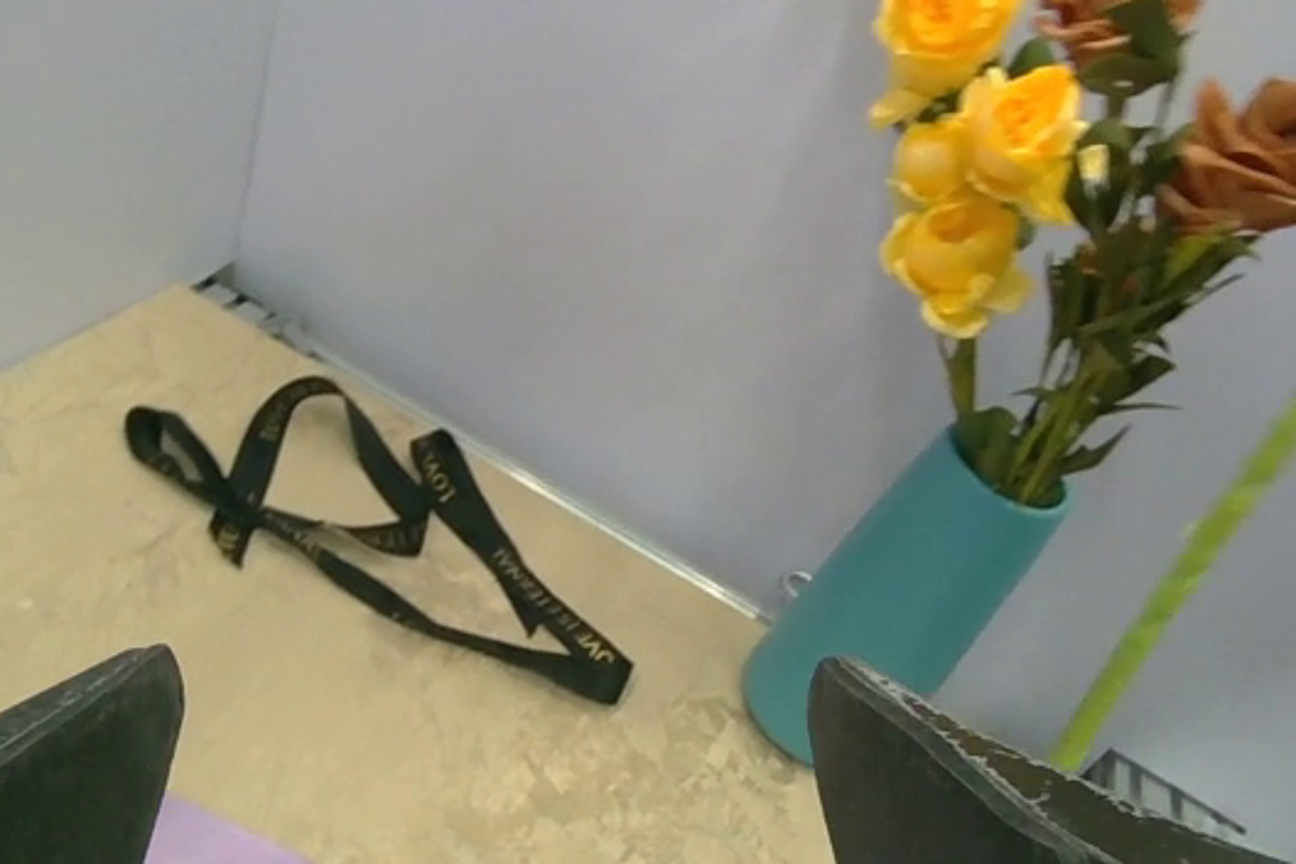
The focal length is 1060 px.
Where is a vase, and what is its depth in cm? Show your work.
Position in the image: (909, 587)
Edges: (835, 548), (963, 655)
Apparent size = sqrt((963 - 835)**2 + (655 - 548)**2) = 167 px
Actual size ~ 8.7 cm
Depth = focal length * actual size / apparent size = 1060 * 8.7 / 167 = 55.2 cm
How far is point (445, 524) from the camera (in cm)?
68.2
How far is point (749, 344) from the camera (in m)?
0.68
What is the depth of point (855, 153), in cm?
59.7
